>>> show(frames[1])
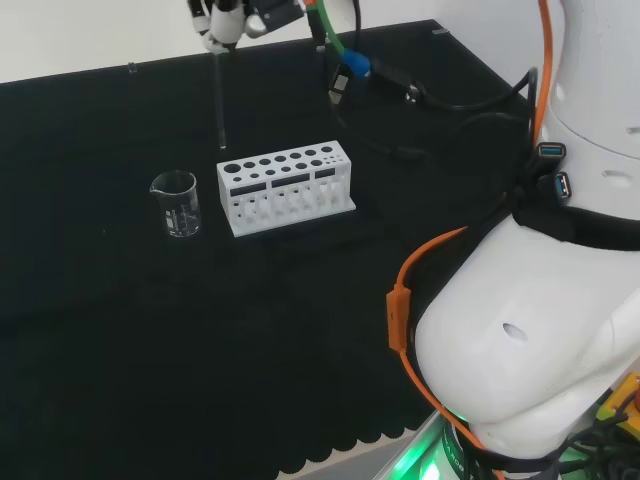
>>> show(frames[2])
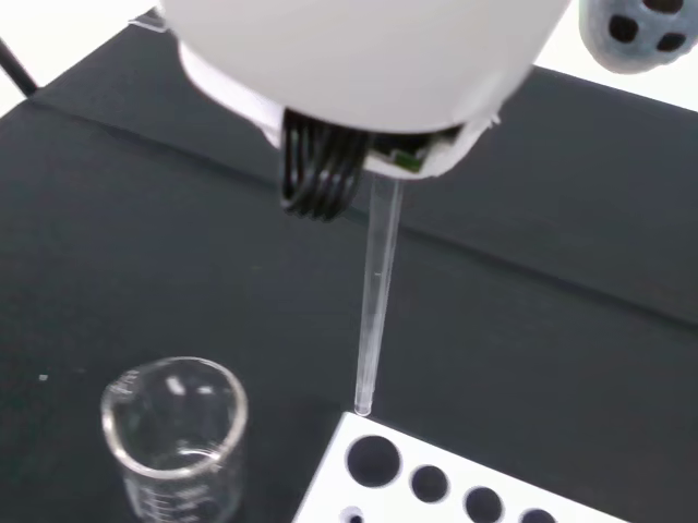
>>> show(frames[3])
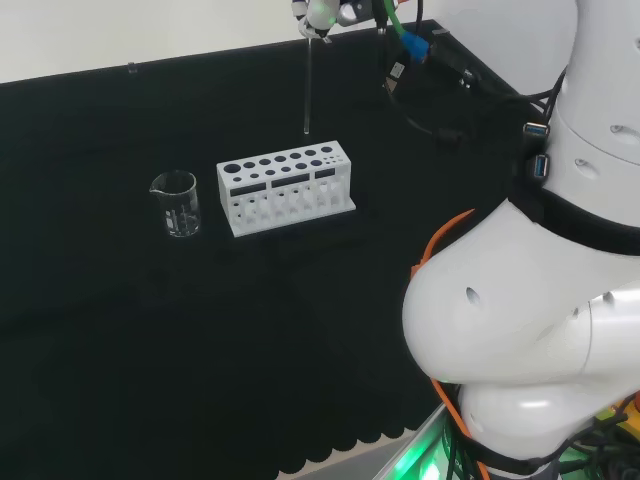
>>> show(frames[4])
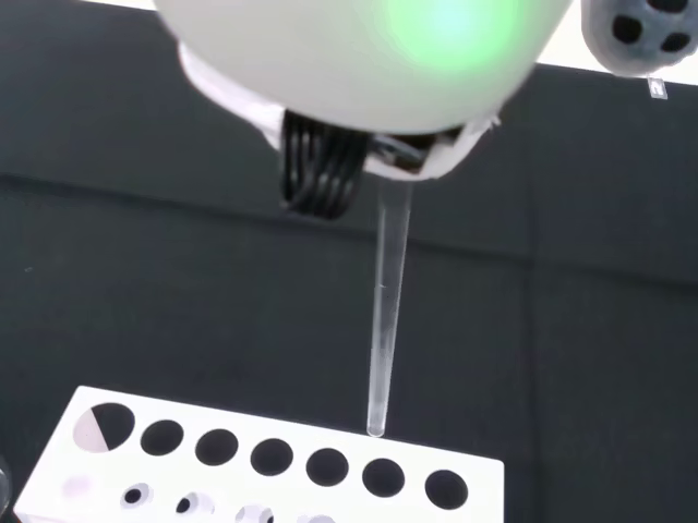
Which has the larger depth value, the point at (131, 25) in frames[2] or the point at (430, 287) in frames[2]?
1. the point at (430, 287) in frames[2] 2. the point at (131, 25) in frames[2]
2

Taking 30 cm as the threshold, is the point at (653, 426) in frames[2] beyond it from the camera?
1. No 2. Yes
2

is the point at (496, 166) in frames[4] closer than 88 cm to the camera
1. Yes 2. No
1

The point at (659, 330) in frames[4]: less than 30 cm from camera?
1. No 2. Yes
1

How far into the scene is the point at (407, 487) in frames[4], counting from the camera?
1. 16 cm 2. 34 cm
2

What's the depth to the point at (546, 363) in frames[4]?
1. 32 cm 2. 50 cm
2

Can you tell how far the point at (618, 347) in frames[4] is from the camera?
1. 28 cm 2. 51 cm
2

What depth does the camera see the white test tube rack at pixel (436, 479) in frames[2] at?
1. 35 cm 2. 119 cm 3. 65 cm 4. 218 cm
1

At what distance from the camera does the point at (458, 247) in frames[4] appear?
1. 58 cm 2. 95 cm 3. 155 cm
1

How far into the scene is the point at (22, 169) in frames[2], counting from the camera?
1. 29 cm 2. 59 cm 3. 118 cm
2

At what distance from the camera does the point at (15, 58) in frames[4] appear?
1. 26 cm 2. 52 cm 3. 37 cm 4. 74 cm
4

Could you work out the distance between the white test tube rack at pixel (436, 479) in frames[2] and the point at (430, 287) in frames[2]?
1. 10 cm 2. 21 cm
2

